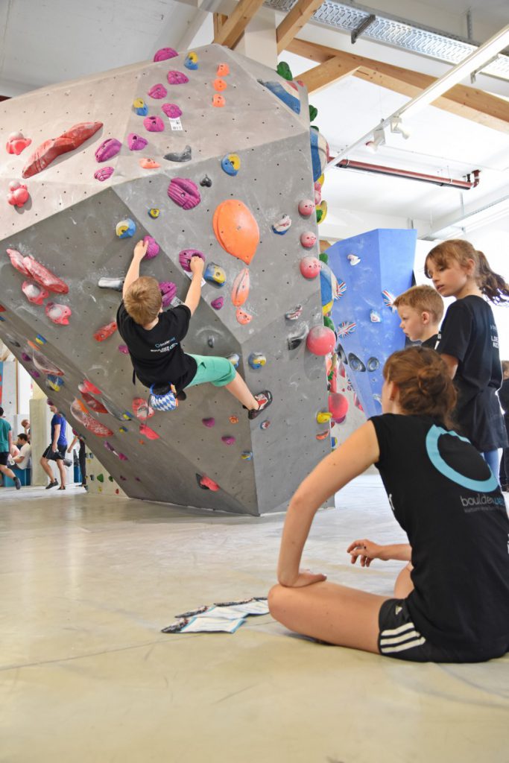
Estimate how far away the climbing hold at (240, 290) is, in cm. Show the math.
Edges: (246, 267), (236, 307)
Real span ≈ 24.7 cm
Span in the image = √((246 − 236)² + (307 − 267)²) = 41 px
Focal length ≈ 670 px
Distance = focal length × real span ÷ span in the image = 670 × 24.7 ÷ 41 = 403.6 cm
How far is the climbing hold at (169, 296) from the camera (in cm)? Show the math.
Edges: (163, 281), (167, 307)
Real span ≈ 14.8 cm
Span in the image = √((167 − 163)² + (307 − 281)²) = 26 px
Distance = focal length × real span ÷ span in the image = 670 × 14.8 ÷ 26 = 381.4 cm
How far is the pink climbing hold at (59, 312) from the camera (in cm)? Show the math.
Edges: (45, 313), (71, 313)
Real span ≈ 15.6 cm
Span in the image = 71 − 45 = 26 px
Distance = focal length × real span ÷ span in the image = 670 × 15.6 ÷ 26 = 402.0 cm
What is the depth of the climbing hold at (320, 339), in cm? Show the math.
Edges: (320, 325), (321, 356)
Real span ≈ 20.6 cm
Span in the image = √((321 − 320)² + (356 − 325)²) = 31 px
Distance = focal length × real span ÷ span in the image = 670 × 20.6 ÷ 31 = 445.2 cm
